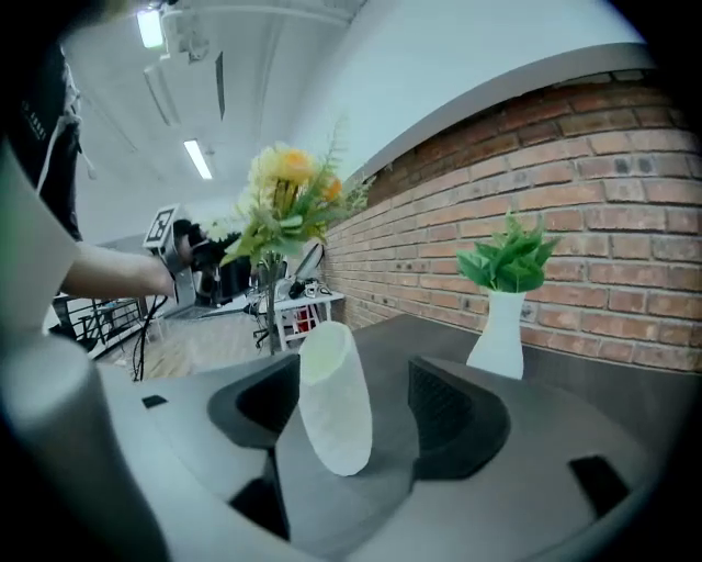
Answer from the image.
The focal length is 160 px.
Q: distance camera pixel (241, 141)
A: The distance from the camera to pixel (241, 141) is 1.997 m.
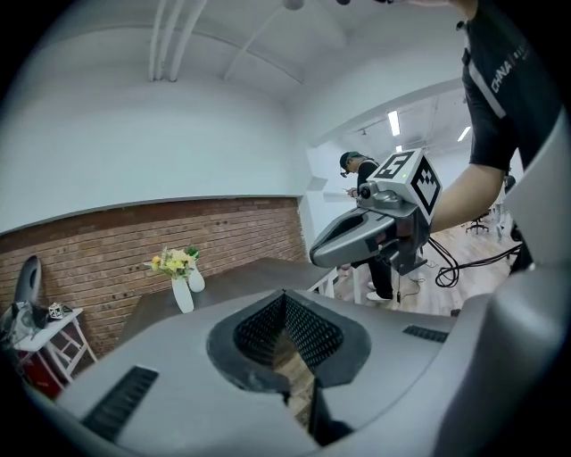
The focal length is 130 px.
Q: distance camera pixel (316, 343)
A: The distance from the camera to pixel (316, 343) is 0.070 m.
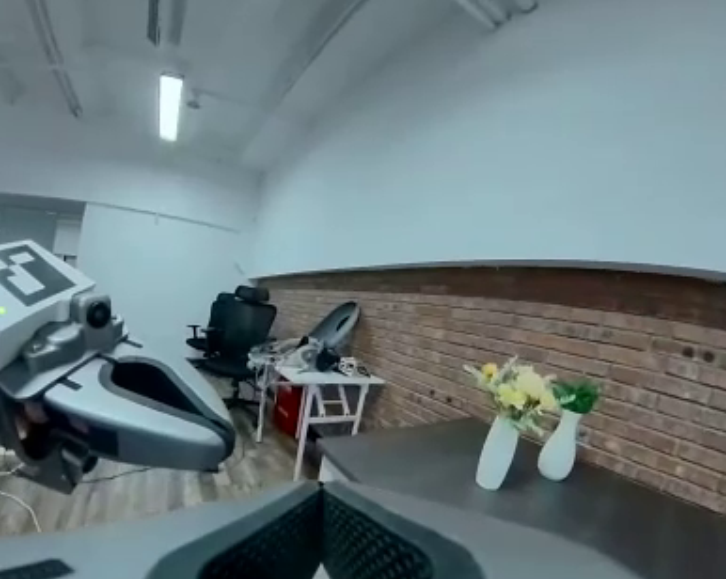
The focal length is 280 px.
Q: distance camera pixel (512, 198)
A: The distance from the camera to pixel (512, 198) is 1.140 m.
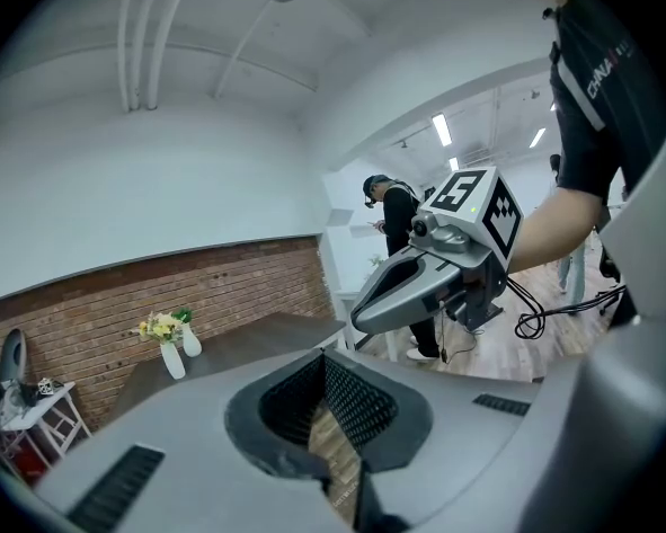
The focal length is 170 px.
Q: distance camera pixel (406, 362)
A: The distance from the camera to pixel (406, 362) is 1.453 m.
